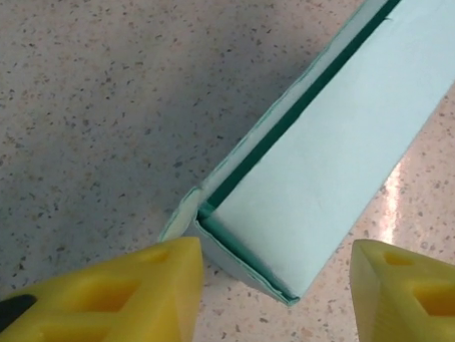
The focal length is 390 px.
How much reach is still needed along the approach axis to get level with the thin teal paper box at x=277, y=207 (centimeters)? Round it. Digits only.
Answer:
3
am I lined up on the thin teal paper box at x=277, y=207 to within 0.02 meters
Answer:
Yep.
